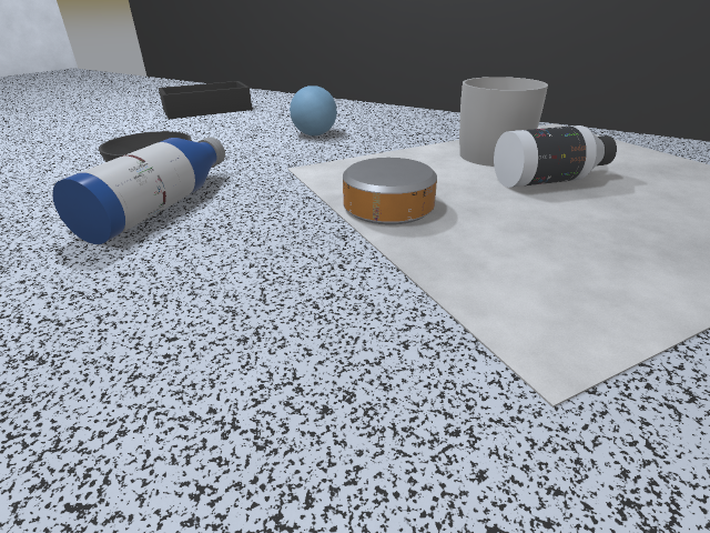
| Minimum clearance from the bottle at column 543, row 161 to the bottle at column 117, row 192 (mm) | 289 |
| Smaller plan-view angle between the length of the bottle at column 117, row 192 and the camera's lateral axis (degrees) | 70 |
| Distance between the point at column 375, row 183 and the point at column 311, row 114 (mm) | 271 |
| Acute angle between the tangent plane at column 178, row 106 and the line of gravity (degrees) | 0 |
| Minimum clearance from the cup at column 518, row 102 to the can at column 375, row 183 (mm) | 116 |
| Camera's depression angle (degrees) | 32 |
